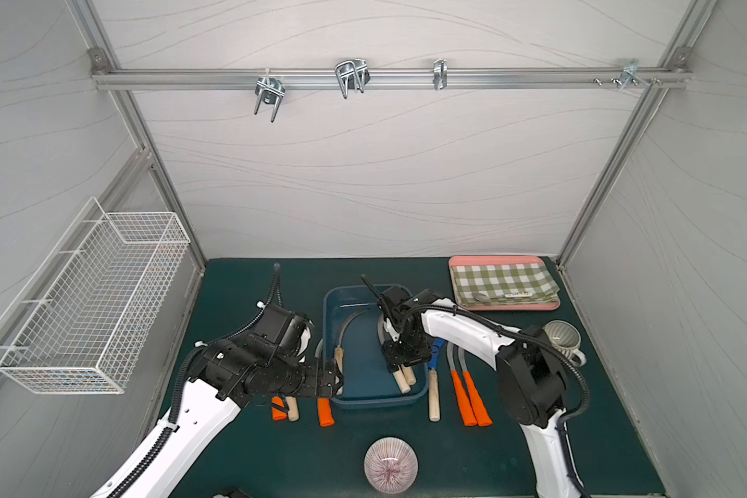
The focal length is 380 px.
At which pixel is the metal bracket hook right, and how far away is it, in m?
(631, 73), 0.779 m
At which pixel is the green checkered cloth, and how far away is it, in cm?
(488, 285), 116.8 cm
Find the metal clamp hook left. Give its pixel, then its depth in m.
(269, 89), 0.812 m
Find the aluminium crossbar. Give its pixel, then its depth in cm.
(359, 77), 74.9 cm
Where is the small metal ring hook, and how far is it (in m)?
(440, 76), 0.796 m
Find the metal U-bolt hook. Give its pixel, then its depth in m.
(352, 74), 0.781 m
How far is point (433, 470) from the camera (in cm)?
83.3
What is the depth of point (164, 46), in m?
0.797
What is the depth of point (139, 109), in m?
0.887
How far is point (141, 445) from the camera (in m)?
0.428
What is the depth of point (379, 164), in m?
1.018
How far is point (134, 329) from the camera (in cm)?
63.1
